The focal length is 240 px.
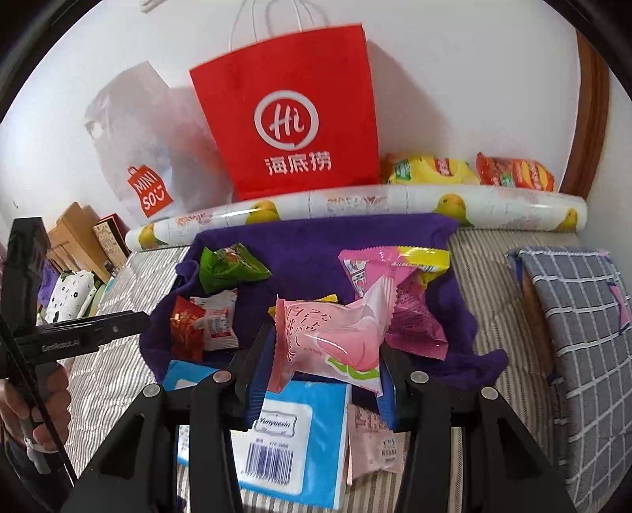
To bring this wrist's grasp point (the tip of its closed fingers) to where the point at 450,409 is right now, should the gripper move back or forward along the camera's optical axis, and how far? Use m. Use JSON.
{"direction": "back", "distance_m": 0.073}

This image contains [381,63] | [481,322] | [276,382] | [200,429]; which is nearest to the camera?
[200,429]

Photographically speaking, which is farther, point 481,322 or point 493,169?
point 493,169

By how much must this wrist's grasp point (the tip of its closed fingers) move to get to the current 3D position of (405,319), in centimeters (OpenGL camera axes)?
(6.6, -0.4, -5.3)

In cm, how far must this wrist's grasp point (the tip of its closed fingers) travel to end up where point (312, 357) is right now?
2.3

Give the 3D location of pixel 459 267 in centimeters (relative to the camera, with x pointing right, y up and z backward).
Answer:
(16.9, 0.1, -26.2)

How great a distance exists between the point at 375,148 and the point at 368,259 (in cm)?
16.7

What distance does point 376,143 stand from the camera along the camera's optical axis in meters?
0.277

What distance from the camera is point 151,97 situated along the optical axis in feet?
0.736

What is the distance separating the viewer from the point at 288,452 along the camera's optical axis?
0.116m

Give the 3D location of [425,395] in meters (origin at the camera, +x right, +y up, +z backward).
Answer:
(0.033, -0.040, -0.065)

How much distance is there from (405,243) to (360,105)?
6.88 inches

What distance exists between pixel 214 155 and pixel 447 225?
36.4 cm

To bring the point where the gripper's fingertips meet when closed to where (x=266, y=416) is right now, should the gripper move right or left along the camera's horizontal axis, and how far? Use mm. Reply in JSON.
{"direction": "left", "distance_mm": 36}

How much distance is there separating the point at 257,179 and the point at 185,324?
233 millimetres

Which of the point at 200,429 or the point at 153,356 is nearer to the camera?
the point at 200,429

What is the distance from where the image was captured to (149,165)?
28.5cm

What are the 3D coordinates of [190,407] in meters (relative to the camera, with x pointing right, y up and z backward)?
(-0.044, -0.047, -0.063)

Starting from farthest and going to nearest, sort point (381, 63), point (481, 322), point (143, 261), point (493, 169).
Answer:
point (143, 261)
point (493, 169)
point (381, 63)
point (481, 322)

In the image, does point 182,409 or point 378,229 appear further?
point 378,229

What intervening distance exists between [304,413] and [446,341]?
130 mm

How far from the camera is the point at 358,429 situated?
0.127 m

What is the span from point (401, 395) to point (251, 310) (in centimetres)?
22.1

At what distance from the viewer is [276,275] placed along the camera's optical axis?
0.963ft

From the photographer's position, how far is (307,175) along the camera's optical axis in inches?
12.73

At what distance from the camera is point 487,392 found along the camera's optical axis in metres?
0.061

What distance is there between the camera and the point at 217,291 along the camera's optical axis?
11.07 inches
